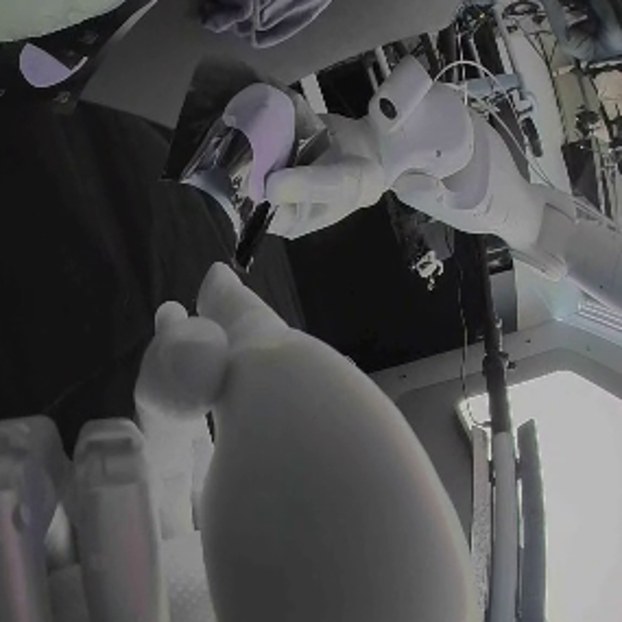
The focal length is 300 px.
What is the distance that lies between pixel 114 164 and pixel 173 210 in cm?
31.3

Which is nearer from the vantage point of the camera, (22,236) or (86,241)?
(22,236)

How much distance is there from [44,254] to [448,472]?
7.041 ft

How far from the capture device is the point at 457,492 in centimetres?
157.3

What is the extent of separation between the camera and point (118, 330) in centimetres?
64.1

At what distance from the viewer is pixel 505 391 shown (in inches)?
21.85

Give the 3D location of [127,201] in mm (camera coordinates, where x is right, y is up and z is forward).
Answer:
(-539, 297, 777)

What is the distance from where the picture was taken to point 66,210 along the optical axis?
0.533 meters

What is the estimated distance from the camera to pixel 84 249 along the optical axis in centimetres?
57.2

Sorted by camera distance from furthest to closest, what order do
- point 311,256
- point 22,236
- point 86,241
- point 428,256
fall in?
point 311,256 > point 428,256 > point 86,241 > point 22,236

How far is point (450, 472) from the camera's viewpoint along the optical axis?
1.714 meters

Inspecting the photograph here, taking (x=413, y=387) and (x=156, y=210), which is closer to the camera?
(x=156, y=210)

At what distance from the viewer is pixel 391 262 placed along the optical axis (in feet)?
8.743

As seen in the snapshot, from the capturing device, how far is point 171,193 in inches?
41.54

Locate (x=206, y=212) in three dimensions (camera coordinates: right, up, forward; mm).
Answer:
(-482, 393, 1342)

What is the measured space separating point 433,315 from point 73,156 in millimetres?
2774

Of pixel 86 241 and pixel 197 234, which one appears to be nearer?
pixel 86 241

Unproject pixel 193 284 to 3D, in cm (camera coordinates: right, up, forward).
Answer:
(-44.4, 9.2, 107.0)

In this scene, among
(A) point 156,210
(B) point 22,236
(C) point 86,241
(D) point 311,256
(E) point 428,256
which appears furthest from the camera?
(D) point 311,256

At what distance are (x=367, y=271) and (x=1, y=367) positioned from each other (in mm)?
2681

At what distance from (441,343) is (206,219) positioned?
2.340m

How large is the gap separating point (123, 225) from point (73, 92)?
548 millimetres

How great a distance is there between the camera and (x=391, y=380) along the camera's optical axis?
2786 mm
